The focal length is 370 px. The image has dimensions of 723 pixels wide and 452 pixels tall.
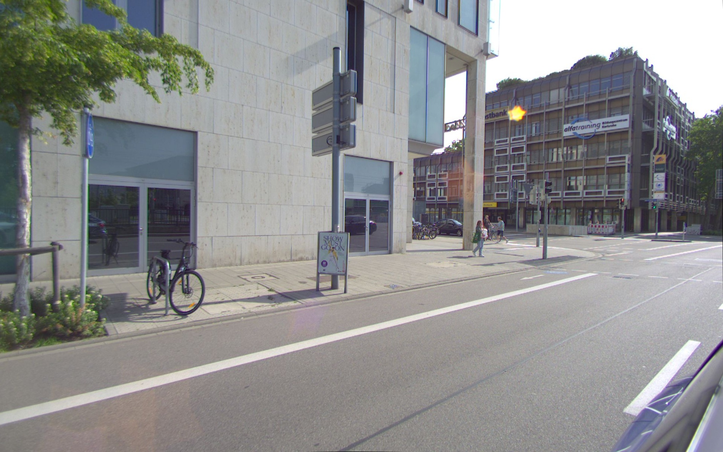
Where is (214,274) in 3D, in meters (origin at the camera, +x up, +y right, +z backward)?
(-1.25, -3.50, -9.19)

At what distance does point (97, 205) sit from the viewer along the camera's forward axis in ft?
28.2

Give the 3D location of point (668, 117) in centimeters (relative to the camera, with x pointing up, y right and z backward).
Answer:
(1217, 3795, -4553)

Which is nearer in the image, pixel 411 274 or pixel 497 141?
pixel 411 274

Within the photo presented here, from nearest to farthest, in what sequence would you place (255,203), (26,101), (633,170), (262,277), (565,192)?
1. (26,101)
2. (262,277)
3. (255,203)
4. (633,170)
5. (565,192)

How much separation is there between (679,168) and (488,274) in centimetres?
6104

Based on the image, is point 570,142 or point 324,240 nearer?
point 324,240

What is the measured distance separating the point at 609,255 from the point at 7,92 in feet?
64.6

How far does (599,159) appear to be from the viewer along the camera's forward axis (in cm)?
4797

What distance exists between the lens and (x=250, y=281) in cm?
849

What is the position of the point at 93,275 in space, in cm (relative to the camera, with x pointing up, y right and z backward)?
(-119, -599, -851)

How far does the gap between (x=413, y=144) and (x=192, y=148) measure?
9276 millimetres

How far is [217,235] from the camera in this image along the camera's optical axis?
1034cm

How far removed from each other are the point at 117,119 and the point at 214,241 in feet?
12.0

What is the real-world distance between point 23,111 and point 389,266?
8.97 metres

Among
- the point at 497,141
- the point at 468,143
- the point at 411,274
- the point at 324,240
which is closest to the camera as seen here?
the point at 324,240

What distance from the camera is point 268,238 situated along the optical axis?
11.4 m

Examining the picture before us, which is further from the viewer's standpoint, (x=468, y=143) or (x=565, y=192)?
(x=565, y=192)

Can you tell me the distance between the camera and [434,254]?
48.1ft

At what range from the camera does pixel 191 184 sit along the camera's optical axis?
32.7 ft

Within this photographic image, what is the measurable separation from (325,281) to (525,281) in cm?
528

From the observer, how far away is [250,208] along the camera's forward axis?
10962 mm

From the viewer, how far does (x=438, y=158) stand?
70261mm
